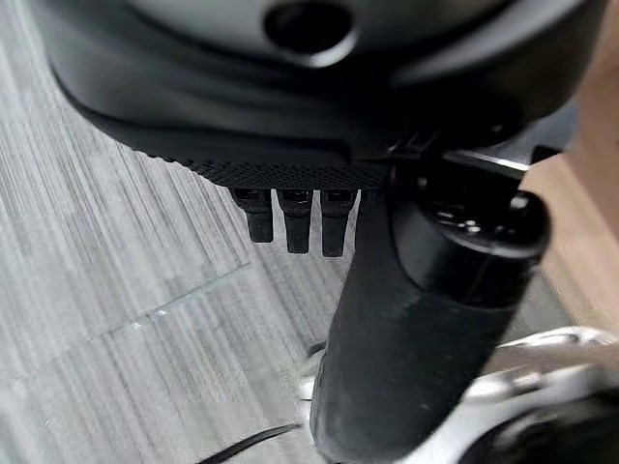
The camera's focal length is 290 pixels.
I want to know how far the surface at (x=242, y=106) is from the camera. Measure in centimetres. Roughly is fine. 5 cm
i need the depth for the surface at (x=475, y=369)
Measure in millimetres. 85 mm
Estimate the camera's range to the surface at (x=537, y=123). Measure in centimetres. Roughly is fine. 6 cm
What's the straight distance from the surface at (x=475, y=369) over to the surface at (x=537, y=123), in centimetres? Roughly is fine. 7 cm
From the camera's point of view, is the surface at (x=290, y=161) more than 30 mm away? yes
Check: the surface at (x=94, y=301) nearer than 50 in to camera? yes
